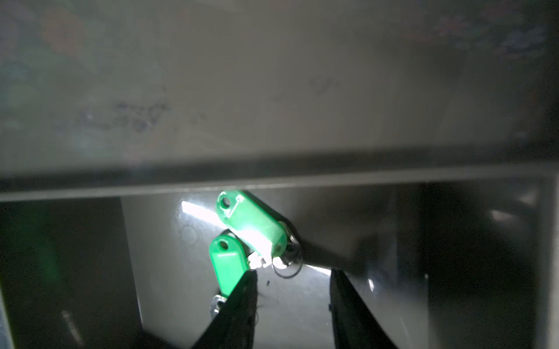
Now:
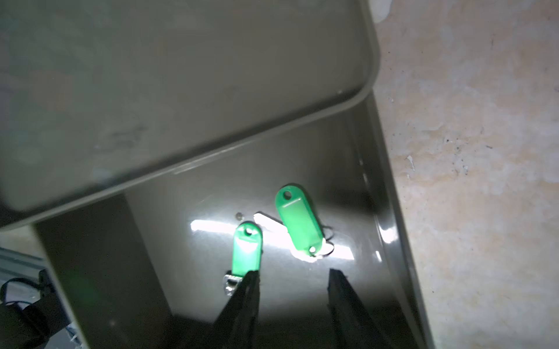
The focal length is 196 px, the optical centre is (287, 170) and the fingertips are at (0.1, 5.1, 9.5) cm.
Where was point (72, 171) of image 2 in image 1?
[45, 143]
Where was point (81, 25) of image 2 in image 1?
out of view
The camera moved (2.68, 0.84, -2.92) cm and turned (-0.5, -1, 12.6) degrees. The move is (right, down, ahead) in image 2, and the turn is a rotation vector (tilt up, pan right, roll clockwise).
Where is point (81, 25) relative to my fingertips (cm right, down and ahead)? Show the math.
Same point in image 1: out of view, so can't triangulate
Estimated depth ≈ 8.0 cm
Right of the camera ≈ -8.5 cm
Down from the camera ≈ -5.5 cm
Offset = (right, down, depth) - fingertips = (-8.5, -5.5, 8.0) - (0.1, 5.1, 9.5) = (-8.6, -10.6, -1.5) cm
Is that point where the fingertips would close? no
